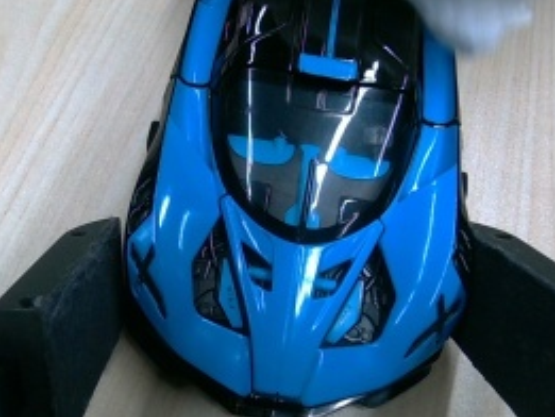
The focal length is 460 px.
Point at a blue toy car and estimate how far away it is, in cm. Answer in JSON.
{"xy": [296, 249], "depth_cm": 7.8}
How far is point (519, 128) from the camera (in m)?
0.127
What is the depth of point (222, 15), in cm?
9.0
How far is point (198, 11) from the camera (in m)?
0.092
